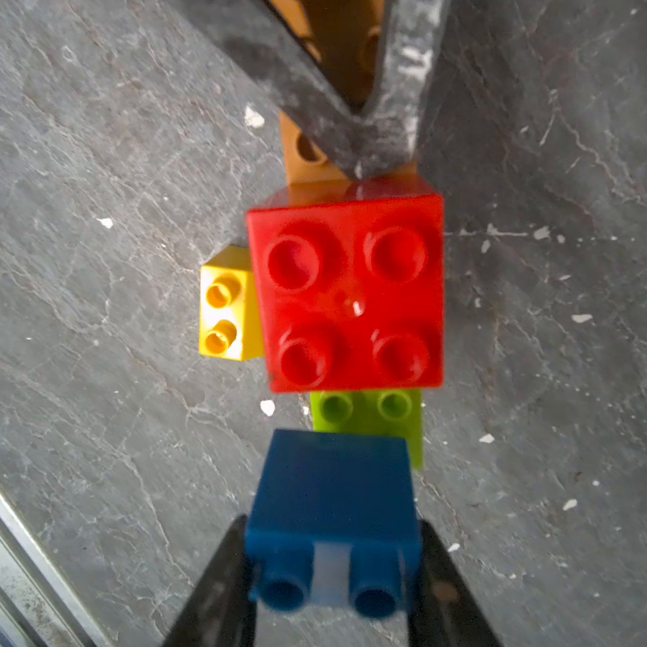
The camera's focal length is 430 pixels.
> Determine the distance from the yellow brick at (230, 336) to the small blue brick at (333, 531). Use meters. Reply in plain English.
Just about 0.087 metres.
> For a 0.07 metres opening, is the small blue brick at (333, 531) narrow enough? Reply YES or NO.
YES
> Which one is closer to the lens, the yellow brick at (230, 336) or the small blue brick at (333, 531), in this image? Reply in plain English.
The small blue brick is the nearer one.
